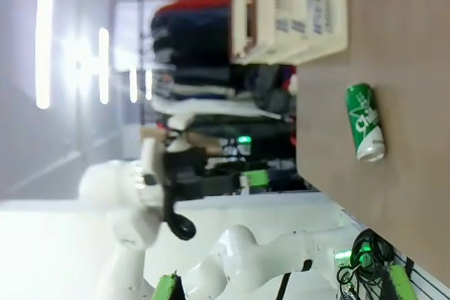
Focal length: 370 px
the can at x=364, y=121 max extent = 14.1 cm
